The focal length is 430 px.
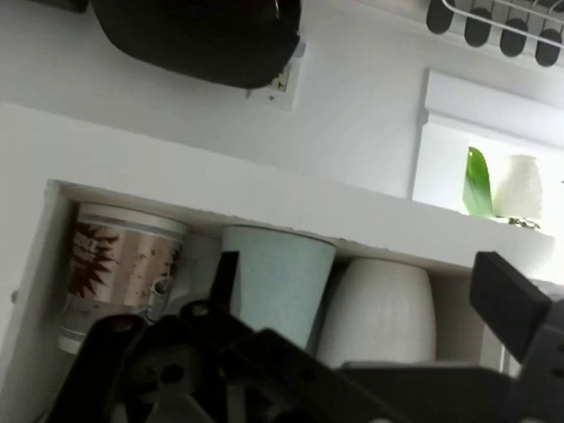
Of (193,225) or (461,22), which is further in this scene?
(461,22)

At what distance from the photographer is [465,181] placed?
2.390ft

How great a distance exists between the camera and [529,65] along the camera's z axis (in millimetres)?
763

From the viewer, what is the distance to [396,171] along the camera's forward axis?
71.2cm

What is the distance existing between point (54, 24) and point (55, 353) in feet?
1.652

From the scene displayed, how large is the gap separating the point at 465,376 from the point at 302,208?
0.628ft

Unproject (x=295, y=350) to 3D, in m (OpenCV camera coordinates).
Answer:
(0.003, 0.030, 0.092)

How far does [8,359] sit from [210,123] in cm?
46.2

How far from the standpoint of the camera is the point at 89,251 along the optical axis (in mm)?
320

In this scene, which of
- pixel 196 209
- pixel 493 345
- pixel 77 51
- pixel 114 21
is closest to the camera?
pixel 196 209

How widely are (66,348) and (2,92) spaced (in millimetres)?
486

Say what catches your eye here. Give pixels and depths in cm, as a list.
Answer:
- white rounded vessel (379, 312): 33.1 cm
- patterned jar (124, 259): 32.0 cm

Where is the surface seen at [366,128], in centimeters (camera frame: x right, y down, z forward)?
(13.9, -13.6, 71.0)

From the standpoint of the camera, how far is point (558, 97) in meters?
0.767

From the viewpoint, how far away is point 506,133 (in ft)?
2.437

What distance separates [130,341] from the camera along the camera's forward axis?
0.101 m

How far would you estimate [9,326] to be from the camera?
0.268 m

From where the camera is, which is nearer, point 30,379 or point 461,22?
point 30,379
